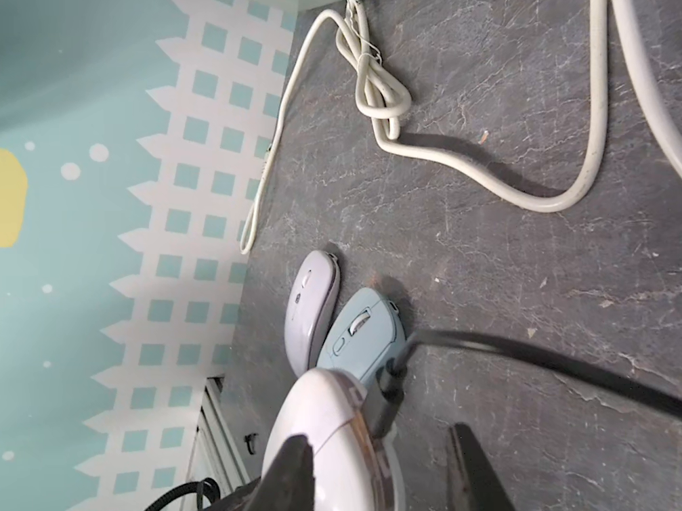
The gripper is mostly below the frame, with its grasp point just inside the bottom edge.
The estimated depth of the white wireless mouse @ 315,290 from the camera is 39.7 cm.
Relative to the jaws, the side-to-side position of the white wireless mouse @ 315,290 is 5.4 cm to the left.
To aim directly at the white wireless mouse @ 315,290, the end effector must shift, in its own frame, down.
